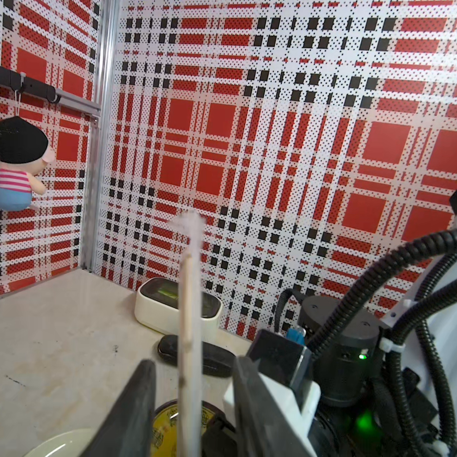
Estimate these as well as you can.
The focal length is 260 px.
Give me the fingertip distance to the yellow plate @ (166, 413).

36.5 cm.

